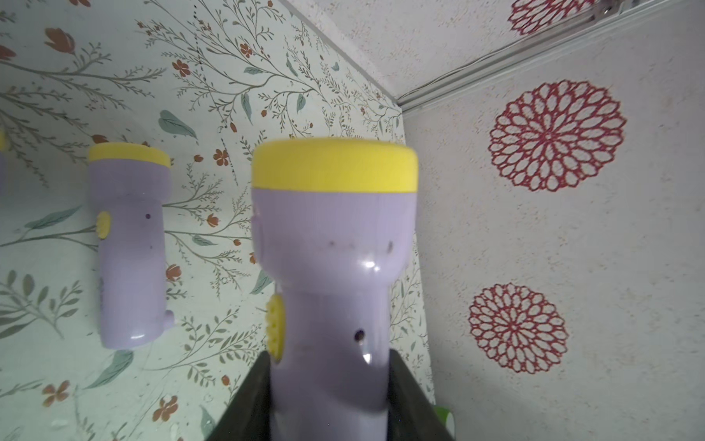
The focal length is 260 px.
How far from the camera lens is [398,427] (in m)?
0.079

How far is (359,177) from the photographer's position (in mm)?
60

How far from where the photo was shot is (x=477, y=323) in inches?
24.79

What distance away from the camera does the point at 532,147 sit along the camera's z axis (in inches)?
23.19

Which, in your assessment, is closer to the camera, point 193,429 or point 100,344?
point 100,344

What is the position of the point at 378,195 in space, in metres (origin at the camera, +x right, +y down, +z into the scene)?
(0.006, -0.006, 0.062)

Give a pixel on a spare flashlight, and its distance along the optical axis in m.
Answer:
(130, 247), 0.153 m

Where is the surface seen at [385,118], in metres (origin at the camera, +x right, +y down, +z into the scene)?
(0.068, -0.207, 0.567)

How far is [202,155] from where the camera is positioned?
230 mm

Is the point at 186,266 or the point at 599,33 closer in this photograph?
the point at 186,266

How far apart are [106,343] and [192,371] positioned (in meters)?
0.075

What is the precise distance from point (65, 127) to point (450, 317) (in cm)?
71.8

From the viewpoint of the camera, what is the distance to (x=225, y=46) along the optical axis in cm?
26.5

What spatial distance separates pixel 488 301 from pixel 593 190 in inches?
11.15

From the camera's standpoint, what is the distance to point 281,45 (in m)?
0.335

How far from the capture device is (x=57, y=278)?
0.481 ft

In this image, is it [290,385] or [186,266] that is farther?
[186,266]

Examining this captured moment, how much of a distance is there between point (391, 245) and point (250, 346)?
0.770 ft
